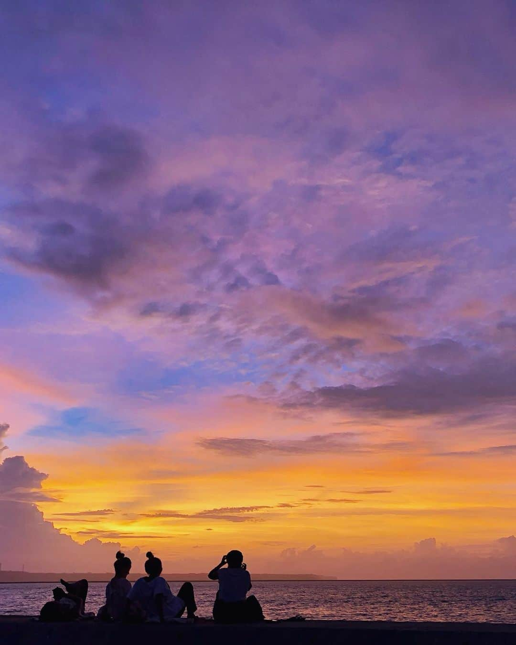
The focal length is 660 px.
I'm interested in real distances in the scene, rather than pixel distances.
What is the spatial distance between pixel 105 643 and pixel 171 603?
1596 mm

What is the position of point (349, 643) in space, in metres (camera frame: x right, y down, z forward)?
(1.31, 4.62, 9.50)

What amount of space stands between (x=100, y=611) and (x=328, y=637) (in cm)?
607

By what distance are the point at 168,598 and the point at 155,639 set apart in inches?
60.0

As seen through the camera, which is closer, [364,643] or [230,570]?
[364,643]

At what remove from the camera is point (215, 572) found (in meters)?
12.8

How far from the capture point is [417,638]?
9250 millimetres

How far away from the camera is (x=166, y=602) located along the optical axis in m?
12.1

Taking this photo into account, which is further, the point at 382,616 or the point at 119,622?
the point at 382,616

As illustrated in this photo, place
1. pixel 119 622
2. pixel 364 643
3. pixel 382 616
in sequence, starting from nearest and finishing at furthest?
1. pixel 364 643
2. pixel 119 622
3. pixel 382 616

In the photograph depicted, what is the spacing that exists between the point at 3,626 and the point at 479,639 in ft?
26.6

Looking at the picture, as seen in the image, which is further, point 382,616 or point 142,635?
point 382,616

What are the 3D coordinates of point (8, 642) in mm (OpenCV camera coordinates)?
(-4302, 5531, 11414)

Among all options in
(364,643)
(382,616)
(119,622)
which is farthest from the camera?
(382,616)

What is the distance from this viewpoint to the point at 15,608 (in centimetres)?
7912

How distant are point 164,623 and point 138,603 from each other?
0.64 metres

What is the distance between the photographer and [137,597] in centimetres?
1225

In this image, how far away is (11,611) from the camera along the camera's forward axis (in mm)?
65625

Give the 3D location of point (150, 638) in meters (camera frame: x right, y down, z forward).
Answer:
(-1.73, 5.09, 10.65)

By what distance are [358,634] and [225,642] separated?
2.07 m

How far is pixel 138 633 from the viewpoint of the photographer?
1077 cm

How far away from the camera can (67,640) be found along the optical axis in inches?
441

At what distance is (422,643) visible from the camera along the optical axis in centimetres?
918
